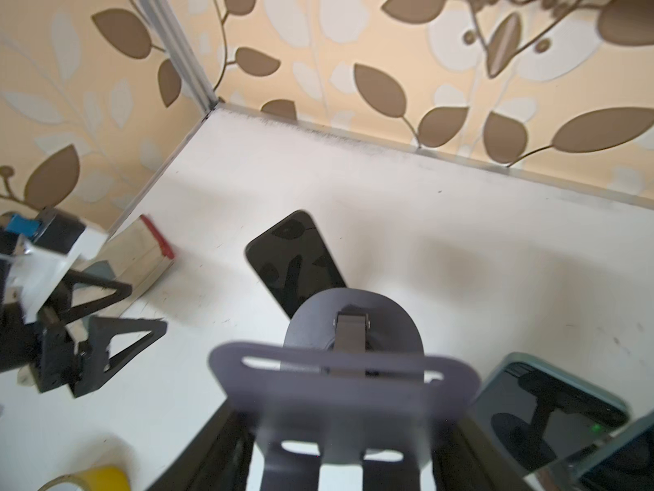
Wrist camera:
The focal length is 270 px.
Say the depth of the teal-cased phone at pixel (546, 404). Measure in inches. Roughly 7.6 inches from the viewpoint.
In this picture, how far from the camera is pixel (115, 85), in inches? Estimated at 19.6 inches.
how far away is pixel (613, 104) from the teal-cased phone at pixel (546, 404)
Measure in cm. Looks like 39.5 centimeters.
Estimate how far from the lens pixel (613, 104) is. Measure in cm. It's roughly 35.0 centimeters from the lens.
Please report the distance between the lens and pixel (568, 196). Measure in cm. It's roughly 42.2 centimeters from the lens.
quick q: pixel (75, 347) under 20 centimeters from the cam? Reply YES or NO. NO.
